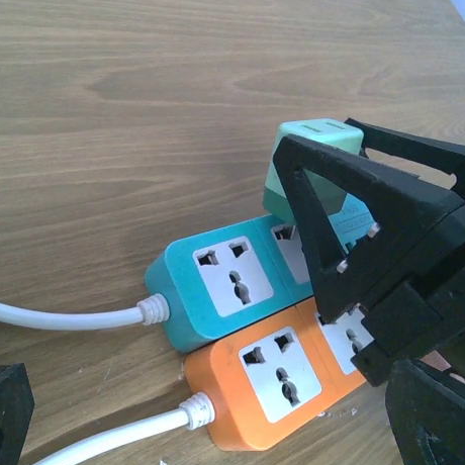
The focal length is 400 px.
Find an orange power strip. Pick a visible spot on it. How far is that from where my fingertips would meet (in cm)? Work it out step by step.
Where the fingertips would meet: pixel (208, 388), depth ~ 9.5 cm
Orange power strip: pixel (269, 377), depth ~ 17.3 cm
Forward = object depth - fingertip depth = 17.3 - 9.5 = 7.8 cm
Right of the fingertips ~ 2.7 cm
Down from the fingertips ~ 2.4 cm
Straight-line distance = sqrt(forward**2 + right**2 + down**2) = sqrt(7.8**2 + 2.7**2 + 2.4**2) = 8.6 cm
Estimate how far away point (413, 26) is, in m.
0.467
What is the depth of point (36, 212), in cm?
19.4
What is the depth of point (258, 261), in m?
0.188
